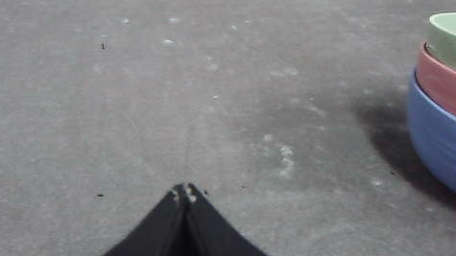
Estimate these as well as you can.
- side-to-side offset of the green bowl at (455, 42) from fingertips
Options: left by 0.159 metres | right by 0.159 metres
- right by 0.159 metres
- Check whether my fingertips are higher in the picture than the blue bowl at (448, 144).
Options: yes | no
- no
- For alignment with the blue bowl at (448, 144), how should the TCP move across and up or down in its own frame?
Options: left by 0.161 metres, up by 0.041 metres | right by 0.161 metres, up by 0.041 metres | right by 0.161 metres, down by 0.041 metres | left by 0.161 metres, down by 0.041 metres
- right by 0.161 metres, down by 0.041 metres
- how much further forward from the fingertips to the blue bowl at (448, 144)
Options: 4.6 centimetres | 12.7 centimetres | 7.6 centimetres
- 12.7 centimetres
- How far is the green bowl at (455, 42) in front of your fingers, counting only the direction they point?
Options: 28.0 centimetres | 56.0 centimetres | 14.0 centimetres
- 14.0 centimetres
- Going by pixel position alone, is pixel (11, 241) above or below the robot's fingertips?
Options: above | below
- below
